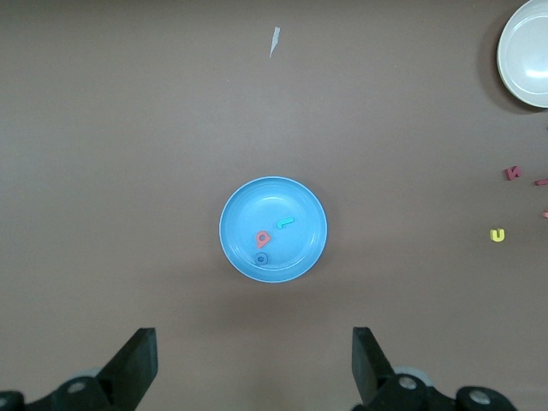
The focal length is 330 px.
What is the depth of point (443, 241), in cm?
64.4
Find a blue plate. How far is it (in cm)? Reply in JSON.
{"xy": [272, 226], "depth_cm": 62.6}
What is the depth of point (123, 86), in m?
0.60
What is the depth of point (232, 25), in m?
0.60
